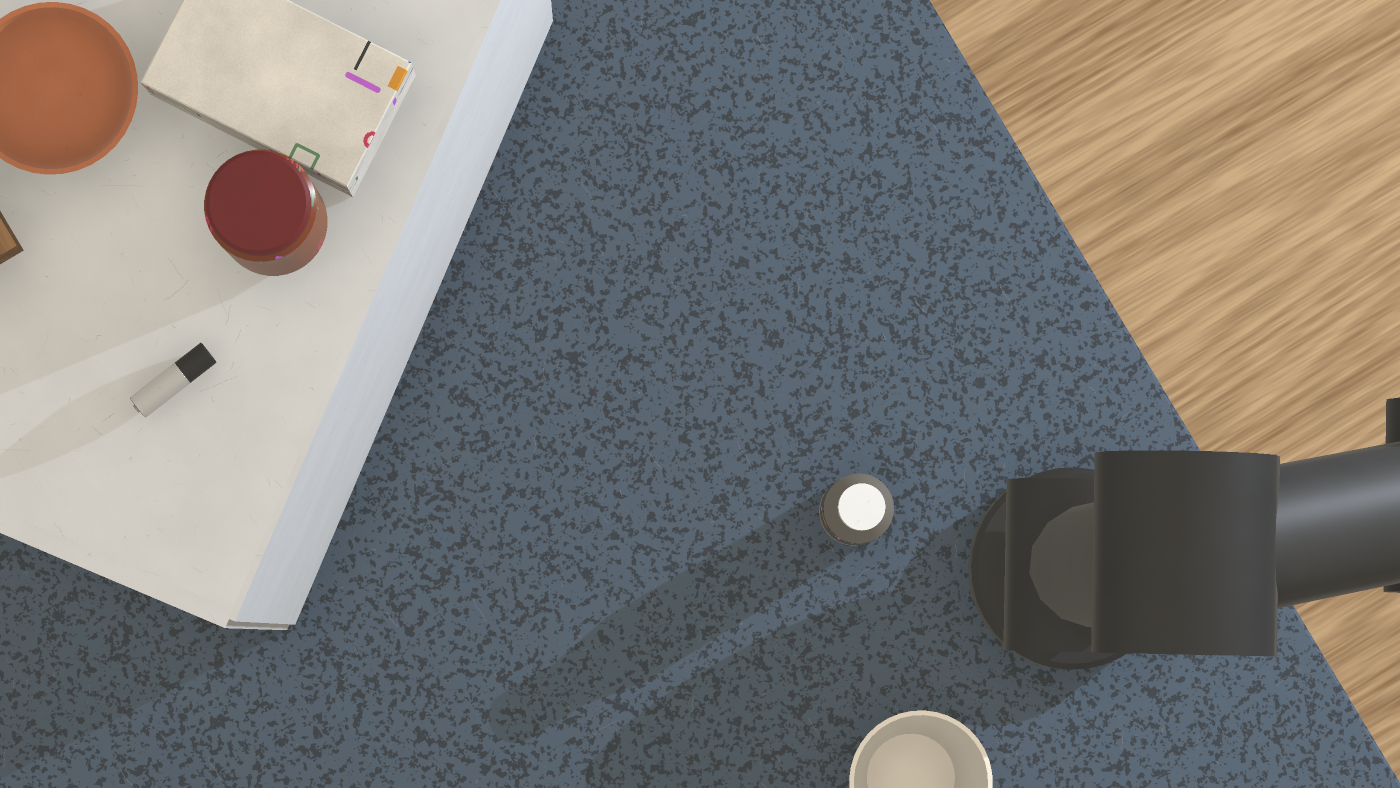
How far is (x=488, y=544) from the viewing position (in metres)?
3.277

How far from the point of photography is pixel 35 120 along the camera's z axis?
2749 mm

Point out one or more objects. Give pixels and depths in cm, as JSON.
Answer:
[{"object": "box", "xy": [282, 83], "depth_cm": 269.5}, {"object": "bottle", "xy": [856, 509], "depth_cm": 316.7}]

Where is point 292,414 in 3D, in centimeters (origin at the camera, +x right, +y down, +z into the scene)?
(-22.6, 1.1, 274.8)

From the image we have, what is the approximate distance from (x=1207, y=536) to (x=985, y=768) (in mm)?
540

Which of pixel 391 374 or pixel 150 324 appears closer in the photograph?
pixel 150 324

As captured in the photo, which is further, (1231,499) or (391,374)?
(391,374)

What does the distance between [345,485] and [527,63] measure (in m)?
0.299

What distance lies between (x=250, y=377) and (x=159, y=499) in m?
0.084

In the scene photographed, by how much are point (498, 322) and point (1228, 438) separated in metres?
0.867

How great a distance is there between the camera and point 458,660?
3.272m

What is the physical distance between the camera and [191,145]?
2.754 m

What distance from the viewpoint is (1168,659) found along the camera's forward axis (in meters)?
3.281

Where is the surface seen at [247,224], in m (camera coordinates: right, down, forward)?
(-0.240, -0.090, 2.623)

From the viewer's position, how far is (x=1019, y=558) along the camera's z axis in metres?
3.145

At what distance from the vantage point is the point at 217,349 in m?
2.749

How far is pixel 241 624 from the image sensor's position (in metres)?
2.850

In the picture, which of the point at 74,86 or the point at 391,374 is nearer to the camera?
the point at 74,86
